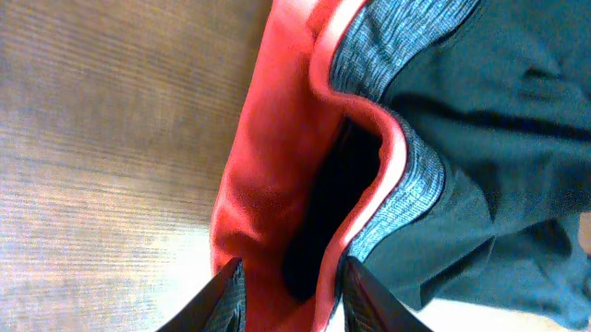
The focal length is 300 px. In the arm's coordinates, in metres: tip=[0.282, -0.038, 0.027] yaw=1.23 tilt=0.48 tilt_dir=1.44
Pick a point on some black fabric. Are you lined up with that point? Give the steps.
Black fabric: pixel (489, 92)
Spot straight below the gripper: (255, 219)
Gap right in the picture ≈ 0.142 m
Gap up in the picture ≈ 0.046 m
Picture right, in the arm's axes = (cos(yaw), sin(yaw)) = (cos(1.23), sin(1.23)) = (0.334, 0.942)
Picture up, in the arm's axes = (-sin(yaw), cos(yaw)) = (-0.942, 0.334)
Move = gap right × picture right + gap up × picture up = 0.142 × (0.334, 0.942) + 0.046 × (-0.942, 0.334) = (0.004, 0.149) m
Target = tip + move = (0.282, -0.038) + (0.004, 0.149) = (0.286, 0.111) m
Length of the move = √(0.004² + 0.149²) = 0.149 m
Lined up (within 0.02 m)? 0.149 ≥ 0.02, so no
